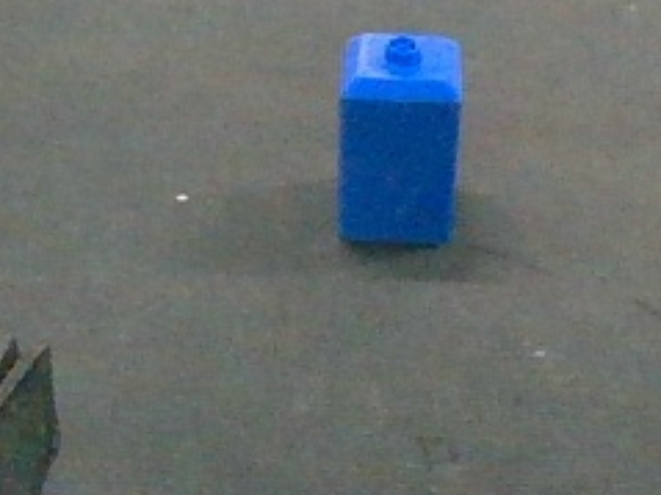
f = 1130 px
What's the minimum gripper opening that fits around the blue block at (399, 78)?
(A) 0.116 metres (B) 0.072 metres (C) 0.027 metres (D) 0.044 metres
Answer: D
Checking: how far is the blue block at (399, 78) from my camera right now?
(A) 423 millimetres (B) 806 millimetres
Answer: A
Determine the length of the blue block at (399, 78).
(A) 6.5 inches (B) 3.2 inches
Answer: B
